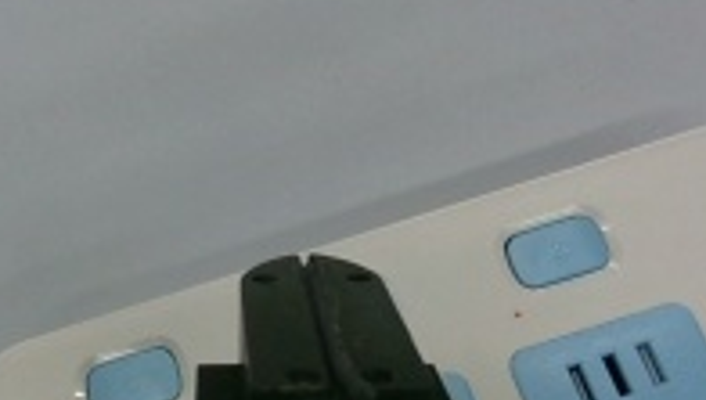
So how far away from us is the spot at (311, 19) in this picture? 21.3 cm
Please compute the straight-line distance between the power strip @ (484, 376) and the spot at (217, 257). 7.2 cm
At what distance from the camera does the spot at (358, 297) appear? 10.1 cm
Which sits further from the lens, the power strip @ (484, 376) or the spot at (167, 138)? the spot at (167, 138)
